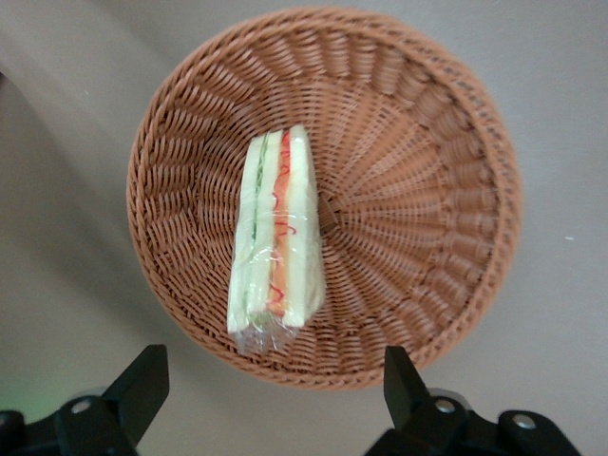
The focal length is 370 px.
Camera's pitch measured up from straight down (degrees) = 19
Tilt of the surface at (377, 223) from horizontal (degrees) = 2
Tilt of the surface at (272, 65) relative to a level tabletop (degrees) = 62
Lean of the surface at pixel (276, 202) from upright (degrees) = 47
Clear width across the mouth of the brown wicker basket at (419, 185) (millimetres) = 274
